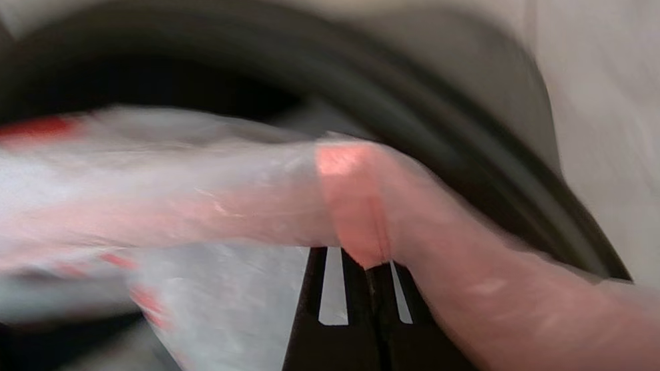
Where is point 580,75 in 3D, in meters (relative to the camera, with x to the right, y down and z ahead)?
(0.206, -0.090, 0.362)

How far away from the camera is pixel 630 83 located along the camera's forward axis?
0.351 metres

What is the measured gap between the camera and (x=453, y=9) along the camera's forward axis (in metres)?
0.378

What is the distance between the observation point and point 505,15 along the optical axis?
366 millimetres

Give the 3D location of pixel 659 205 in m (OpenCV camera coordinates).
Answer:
(0.284, 0.018, 0.373)

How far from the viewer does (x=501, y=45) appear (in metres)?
0.374

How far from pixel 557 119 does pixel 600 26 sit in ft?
0.253

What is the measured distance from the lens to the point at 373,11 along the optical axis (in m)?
0.402

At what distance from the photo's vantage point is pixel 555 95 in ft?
1.224

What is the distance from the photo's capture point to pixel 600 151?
37.5 centimetres

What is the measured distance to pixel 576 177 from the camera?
387 mm

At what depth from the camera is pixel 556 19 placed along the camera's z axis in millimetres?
354

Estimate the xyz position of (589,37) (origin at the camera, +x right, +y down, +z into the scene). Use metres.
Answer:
(0.206, -0.118, 0.350)

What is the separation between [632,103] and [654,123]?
0.024 meters
